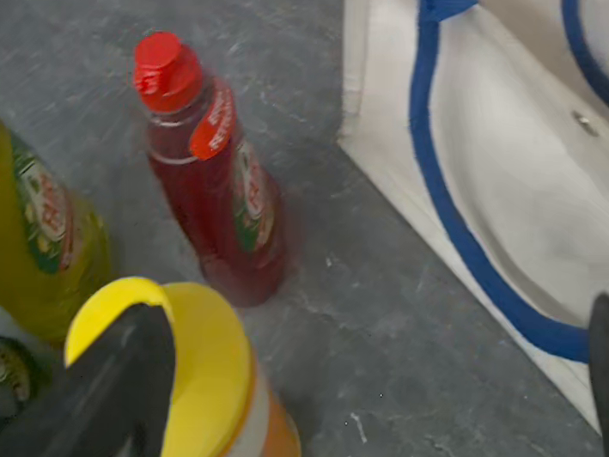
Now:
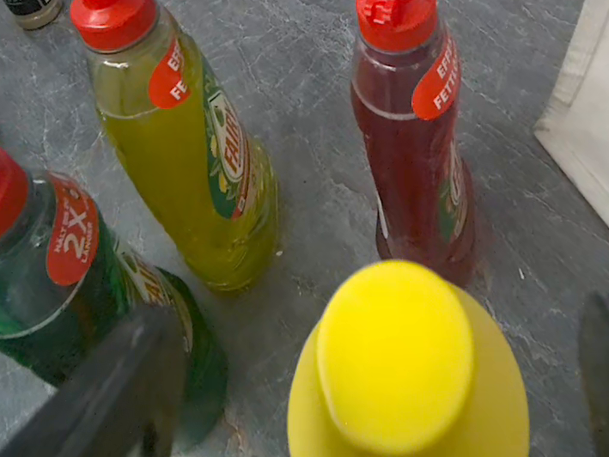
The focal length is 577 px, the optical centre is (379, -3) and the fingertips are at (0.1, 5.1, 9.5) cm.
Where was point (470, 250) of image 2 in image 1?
[282, 252]
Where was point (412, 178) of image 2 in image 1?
[204, 207]
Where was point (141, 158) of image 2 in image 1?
out of view
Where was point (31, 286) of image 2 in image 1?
out of view
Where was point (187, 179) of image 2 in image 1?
[5, 249]
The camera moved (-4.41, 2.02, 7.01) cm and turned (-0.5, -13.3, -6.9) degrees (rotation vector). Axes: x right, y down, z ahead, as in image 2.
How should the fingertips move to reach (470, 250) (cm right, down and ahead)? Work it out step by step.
Same point in image 1: (282, 252)
Lens distortion: small
Without the rotation = (282, 252) rotated by (0.5, 13.3, 6.9) degrees = (388, 236)
Shift in x = 388 - 470 = -82 px
Pixels from centre = 388 - 379 = 9 px
Depth = (focal length · move right - pixels from centre · move ahead) / shift = (577 · (-4.41) - 9 · 7.01) / (-82) = (-2544.57 - 63.09) / (-82) = -2607.66 / (-82) = 31.8 cm
Right of the camera ≈ 5.0 cm
Down from the camera ≈ 13.0 cm
From the fingertips = (right, down, depth) - fingertips = (5.0, 13.0, 31.8) - (0.1, 5.1, 9.5) = (4.9, 7.9, 22.3) cm
Would the fingertips close on that exact spot? no
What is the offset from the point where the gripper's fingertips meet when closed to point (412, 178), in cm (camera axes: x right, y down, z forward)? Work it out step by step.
Same point in image 1: (204, 207)
Lens distortion: small
Without the rotation = (204, 207) rotated by (0.5, 13.3, 6.9) degrees = (321, 178)
Shift in x = 321 - 412 = -91 px
Pixels from centre = 321 - 379 = -58 px
Depth = (focal length · move right - pixels from centre · move ahead) / shift = (577 · (-4.41) - (-58) · 7.01) / (-91) = (-2544.57 - (-406.58)) / (-91) = -2137.99 / (-91) = 23.5 cm
Right of the camera ≈ 1.4 cm
Down from the camera ≈ 6.9 cm
From the fingertips = (right, down, depth) - fingertips = (1.4, 6.9, 23.5) - (0.1, 5.1, 9.5) = (1.3, 1.8, 14.0) cm
Would the fingertips close on that exact spot? no
